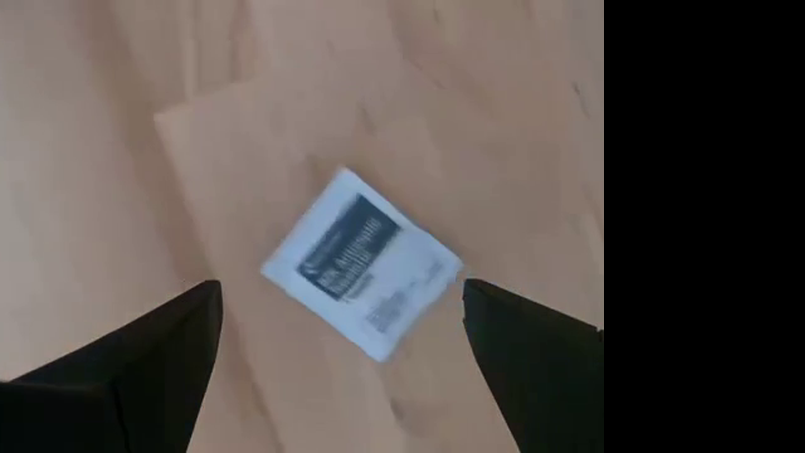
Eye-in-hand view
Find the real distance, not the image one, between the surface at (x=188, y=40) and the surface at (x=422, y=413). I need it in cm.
16.4 cm

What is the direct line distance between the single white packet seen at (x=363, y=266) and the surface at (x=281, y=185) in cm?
4.2 cm

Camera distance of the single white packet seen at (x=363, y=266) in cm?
14.9 cm

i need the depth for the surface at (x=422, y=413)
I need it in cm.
15.4 cm

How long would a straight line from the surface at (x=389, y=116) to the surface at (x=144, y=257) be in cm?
10.5 cm

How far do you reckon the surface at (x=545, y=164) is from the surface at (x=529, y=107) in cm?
2.1 cm

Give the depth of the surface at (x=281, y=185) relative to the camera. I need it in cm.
15.0 cm

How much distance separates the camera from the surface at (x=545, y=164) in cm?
14.4 cm

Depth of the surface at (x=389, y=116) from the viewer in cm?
14.6 cm

